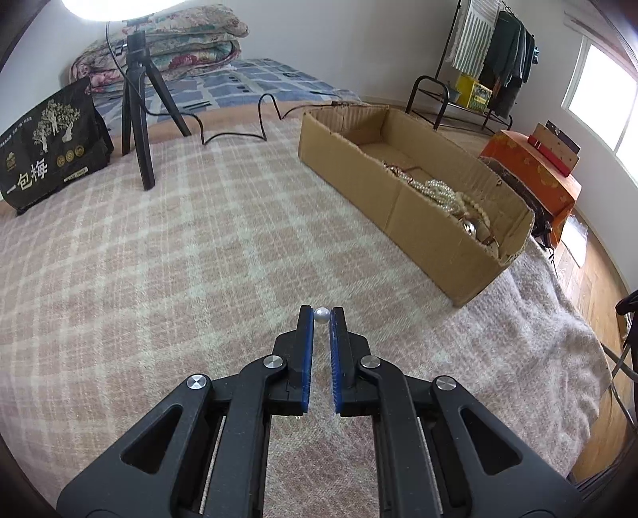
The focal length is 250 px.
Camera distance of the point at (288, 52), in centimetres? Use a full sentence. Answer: The distance from the camera to the point at (288, 52) is 115.6 centimetres.
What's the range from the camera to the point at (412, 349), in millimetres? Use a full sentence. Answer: From the lens, the point at (412, 349) is about 157 millimetres away.
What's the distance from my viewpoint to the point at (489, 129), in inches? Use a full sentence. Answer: From where the picture was taken, the point at (489, 129) is about 86.0 inches away.
